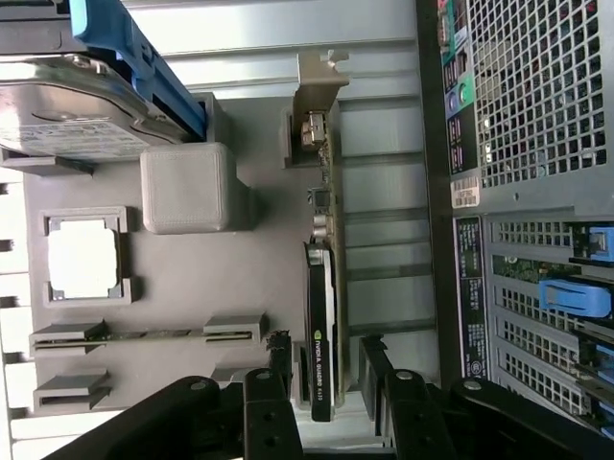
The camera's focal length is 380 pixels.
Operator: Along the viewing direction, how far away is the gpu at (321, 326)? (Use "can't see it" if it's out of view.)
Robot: Looking through the camera, the gpu at (321, 326) is about 18.5 centimeters away.
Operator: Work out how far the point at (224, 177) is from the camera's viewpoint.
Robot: The point at (224, 177) lies at roughly 12.0 centimeters from the camera.
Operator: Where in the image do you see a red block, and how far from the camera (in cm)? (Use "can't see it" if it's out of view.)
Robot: can't see it
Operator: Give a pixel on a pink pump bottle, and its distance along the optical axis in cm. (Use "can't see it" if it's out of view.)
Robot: can't see it
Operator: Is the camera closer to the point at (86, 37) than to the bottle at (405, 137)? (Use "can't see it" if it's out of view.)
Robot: can't see it
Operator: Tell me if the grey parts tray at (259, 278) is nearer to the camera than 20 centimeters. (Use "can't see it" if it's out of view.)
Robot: No.
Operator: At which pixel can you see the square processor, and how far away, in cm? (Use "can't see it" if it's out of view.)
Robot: (85, 265), 24.1 centimeters
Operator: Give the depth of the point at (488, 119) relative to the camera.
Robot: In this image, the depth of the point at (488, 119) is roughly 19.5 centimeters.
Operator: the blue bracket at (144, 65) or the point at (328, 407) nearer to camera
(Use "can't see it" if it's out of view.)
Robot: Comparing the blue bracket at (144, 65) with the point at (328, 407), the nearer to the camera is the blue bracket at (144, 65).
